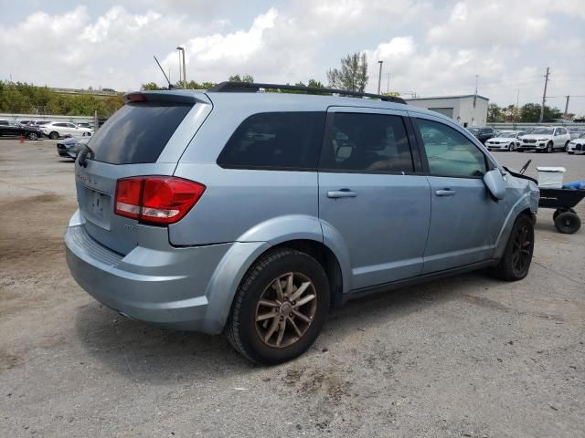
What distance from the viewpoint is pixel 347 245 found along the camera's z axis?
338 centimetres

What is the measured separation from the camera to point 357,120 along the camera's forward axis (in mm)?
3566

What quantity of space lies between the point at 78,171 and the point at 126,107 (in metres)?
0.58

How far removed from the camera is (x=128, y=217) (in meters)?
2.81

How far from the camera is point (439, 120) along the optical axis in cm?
419

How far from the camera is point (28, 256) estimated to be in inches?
219

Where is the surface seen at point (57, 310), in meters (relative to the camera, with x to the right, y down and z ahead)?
(-1.96, 0.76, 4.06)

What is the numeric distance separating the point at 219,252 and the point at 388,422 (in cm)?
130

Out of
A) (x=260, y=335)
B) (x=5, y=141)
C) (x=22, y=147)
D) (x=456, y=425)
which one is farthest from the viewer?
(x=5, y=141)

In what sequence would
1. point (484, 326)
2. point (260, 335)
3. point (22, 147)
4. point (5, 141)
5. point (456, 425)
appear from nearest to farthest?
point (456, 425), point (260, 335), point (484, 326), point (22, 147), point (5, 141)

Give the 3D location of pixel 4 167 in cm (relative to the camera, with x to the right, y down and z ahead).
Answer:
(-983, -176, 1664)

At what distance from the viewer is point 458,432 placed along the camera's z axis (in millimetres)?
2525

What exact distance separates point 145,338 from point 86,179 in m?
1.22

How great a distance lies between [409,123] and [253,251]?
1.82 meters

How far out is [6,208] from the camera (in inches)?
340

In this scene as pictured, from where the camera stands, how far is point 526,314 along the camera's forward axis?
4.16 meters

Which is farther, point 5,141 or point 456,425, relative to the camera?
point 5,141

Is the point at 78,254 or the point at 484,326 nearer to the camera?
the point at 78,254

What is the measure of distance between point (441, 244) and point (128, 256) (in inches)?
98.6

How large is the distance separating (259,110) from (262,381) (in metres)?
1.69

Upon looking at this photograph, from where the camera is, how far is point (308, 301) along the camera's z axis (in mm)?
3234

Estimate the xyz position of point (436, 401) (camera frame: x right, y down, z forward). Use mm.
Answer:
(824, 1050, 2797)
